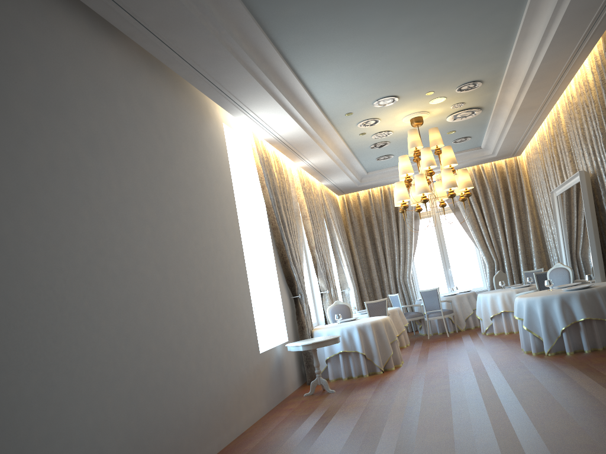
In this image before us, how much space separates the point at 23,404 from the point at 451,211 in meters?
12.9

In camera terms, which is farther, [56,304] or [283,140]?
[283,140]

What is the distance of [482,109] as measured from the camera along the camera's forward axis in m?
9.98

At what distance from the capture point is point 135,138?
200 inches

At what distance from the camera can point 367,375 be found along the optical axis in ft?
27.4

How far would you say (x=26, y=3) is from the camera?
392 centimetres

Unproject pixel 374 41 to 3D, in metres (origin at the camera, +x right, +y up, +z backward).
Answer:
(0.88, 2.28, -6.42)

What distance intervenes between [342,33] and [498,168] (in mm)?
9243

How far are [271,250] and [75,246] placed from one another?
4871mm

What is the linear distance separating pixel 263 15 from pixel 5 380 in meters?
4.09

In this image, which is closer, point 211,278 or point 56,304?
point 56,304

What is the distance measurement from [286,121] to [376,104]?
166 cm

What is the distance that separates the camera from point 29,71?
12.5ft

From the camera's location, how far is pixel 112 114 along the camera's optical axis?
475 cm

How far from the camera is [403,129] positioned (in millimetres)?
10426

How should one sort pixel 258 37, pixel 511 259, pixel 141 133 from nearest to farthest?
pixel 141 133, pixel 258 37, pixel 511 259

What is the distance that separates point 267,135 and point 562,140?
5.63 meters

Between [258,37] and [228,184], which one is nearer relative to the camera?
[258,37]

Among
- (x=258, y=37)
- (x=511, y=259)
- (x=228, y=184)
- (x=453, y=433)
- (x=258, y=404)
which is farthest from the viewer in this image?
(x=511, y=259)

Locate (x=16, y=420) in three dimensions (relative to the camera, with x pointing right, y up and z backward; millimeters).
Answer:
(-1680, -1136, -3075)

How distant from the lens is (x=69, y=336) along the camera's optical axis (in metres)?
3.65

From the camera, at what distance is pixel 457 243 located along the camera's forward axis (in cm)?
2061

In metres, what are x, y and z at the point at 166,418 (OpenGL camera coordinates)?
(-1.20, -1.68, -4.60)
